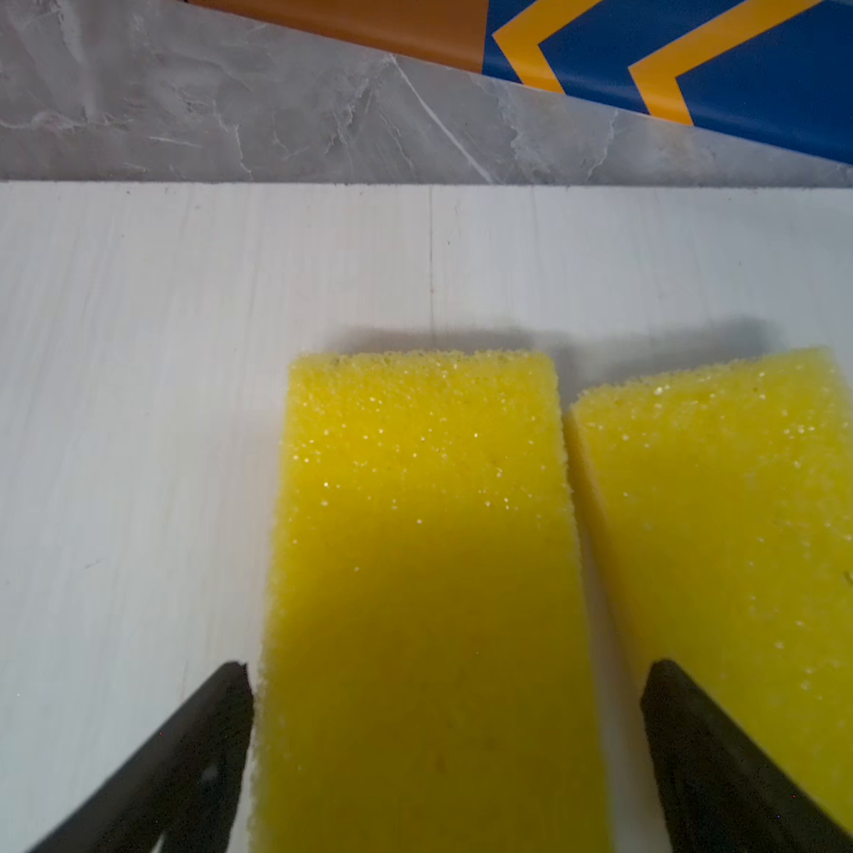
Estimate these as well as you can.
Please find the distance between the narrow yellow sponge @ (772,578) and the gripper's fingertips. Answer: 7.3 centimeters
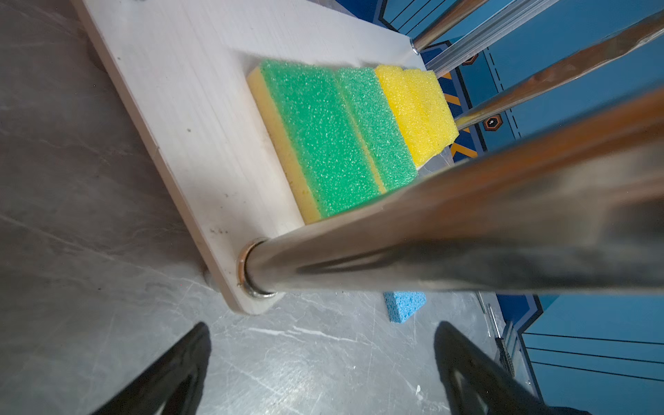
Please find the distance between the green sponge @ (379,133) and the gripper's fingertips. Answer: 17.4 centimeters
